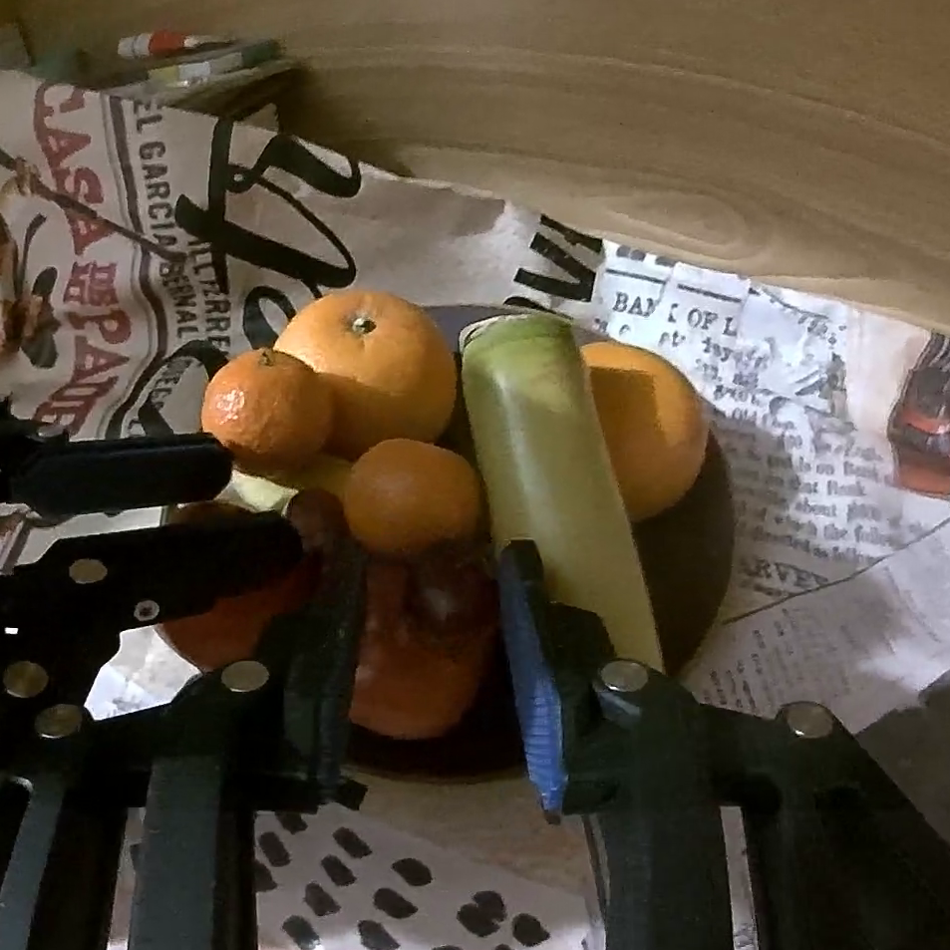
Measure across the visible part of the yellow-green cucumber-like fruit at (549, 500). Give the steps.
Actual size ~ 3.1 cm
Edge pixels: (489, 518), (616, 482)
Apparent size = sqrt((616 - 489)**2 + (518 - 482)**2) = 132 px
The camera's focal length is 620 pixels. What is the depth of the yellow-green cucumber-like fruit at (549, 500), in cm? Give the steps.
Depth = focal length * actual size / apparent size = 620 * 3.1 / 132 = 14.6 cm
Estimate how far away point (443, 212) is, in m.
0.260
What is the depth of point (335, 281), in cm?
28.7
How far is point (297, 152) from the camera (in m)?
0.235
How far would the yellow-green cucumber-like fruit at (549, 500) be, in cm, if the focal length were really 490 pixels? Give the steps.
Depth = focal length * actual size / apparent size = 490 * 3.1 / 132 = 11.5 cm
